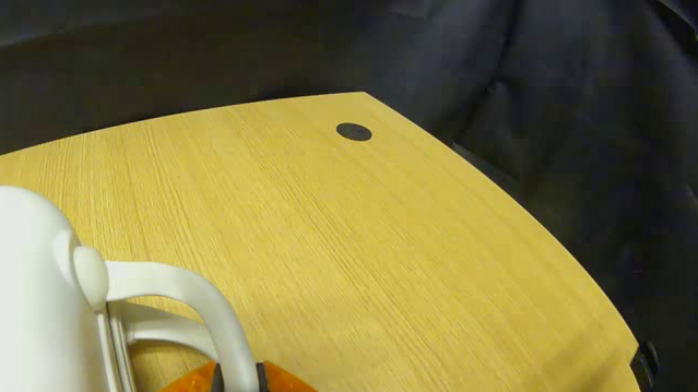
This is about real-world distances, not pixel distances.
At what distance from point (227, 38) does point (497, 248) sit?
1.325ft

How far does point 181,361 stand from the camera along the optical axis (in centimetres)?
16.8

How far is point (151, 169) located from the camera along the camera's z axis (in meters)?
0.303

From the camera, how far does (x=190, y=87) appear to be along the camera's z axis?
0.386 metres

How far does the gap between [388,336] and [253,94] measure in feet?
1.260

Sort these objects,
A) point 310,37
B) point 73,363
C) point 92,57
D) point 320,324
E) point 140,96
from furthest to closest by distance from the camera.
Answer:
1. point 310,37
2. point 140,96
3. point 92,57
4. point 320,324
5. point 73,363

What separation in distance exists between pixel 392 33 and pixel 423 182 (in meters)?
0.307

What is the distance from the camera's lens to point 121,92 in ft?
1.090

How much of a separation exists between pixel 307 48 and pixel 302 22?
1.80 inches

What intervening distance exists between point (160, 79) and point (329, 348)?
0.379 metres

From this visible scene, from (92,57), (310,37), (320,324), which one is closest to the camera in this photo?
(320,324)

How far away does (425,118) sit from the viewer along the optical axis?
66.7 cm

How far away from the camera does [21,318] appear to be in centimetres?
7.7

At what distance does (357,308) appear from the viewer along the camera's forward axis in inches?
9.36

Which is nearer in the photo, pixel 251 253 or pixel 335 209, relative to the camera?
pixel 251 253

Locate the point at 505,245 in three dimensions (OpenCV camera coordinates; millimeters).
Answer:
(168, 53, 337)

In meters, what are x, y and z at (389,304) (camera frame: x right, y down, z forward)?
(0.034, 0.089, 0.248)

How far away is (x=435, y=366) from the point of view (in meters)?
0.215

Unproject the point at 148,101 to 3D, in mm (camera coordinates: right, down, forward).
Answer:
(-239, -141, 362)

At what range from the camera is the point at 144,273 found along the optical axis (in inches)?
5.03

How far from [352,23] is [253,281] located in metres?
0.427

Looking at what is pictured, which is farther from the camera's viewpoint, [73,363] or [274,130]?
[274,130]
